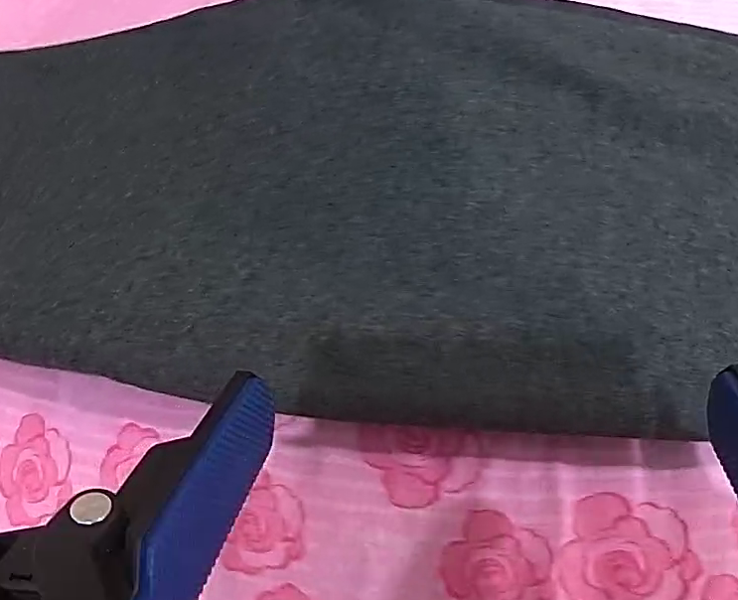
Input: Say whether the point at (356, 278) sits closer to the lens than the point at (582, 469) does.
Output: no
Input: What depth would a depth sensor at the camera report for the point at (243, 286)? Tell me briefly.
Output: The distance from the camera to the point at (243, 286) is 199 mm.
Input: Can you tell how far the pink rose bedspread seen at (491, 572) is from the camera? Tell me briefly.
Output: The pink rose bedspread seen at (491, 572) is at a depth of 153 mm.
